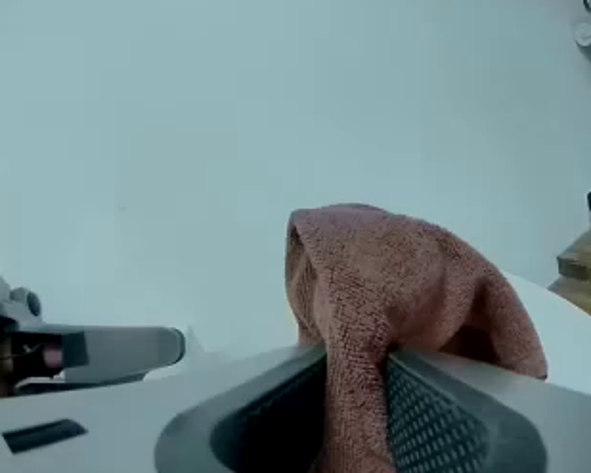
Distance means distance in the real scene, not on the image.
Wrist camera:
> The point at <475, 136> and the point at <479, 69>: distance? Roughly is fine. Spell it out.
Eleven inches.
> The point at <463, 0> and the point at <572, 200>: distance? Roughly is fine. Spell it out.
Forty-two inches.
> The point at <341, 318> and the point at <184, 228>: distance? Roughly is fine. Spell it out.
Thirty inches.
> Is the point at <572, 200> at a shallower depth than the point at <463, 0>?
No.
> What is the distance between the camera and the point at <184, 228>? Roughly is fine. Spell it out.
Thirty-one inches.
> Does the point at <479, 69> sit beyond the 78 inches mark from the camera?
No.
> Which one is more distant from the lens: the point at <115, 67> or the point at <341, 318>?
The point at <115, 67>.
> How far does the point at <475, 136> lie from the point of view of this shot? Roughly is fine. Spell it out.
Thirty-four inches.
